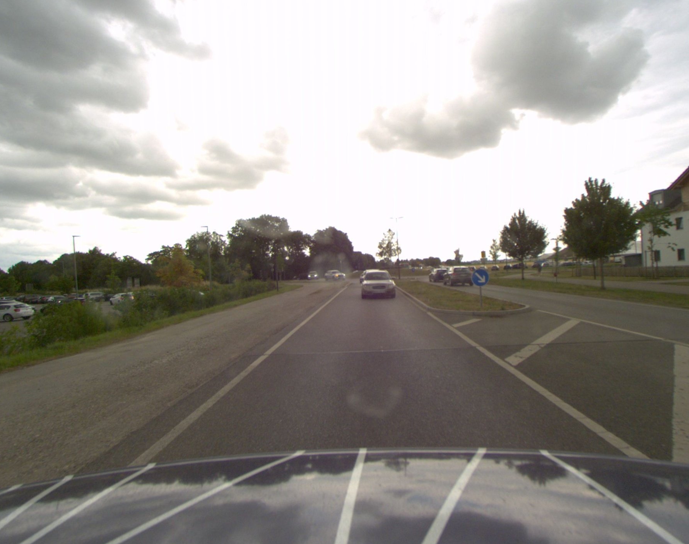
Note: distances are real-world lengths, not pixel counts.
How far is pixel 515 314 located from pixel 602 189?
16.0 m

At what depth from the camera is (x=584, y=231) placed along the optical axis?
20599 millimetres

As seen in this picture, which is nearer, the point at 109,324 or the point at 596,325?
the point at 596,325

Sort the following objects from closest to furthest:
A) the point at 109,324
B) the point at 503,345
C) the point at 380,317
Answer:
the point at 503,345, the point at 380,317, the point at 109,324

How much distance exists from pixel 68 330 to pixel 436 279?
29361 millimetres

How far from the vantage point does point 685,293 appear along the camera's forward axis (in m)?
17.8

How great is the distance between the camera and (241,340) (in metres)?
9.11

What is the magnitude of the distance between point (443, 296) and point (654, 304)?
27.2 ft

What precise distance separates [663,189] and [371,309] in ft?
119

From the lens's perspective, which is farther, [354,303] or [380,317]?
[354,303]

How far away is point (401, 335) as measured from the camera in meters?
8.54

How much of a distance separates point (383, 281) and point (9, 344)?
14.0 m

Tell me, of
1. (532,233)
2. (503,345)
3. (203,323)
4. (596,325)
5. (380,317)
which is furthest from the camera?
(532,233)

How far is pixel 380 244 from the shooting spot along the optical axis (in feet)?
224

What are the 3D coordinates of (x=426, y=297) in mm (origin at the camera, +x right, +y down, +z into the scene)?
(4152, 1285, 17271)

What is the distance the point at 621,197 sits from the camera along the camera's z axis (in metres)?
20.7

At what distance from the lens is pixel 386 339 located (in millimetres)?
8050

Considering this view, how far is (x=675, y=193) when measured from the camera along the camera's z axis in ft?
105

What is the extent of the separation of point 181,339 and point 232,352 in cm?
356

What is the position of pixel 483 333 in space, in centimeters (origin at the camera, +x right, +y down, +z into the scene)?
(337, 148, 827)

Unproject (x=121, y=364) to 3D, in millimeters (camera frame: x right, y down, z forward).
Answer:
(-4822, 2005, 7956)

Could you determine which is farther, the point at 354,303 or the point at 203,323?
the point at 354,303

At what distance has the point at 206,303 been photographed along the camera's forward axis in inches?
938
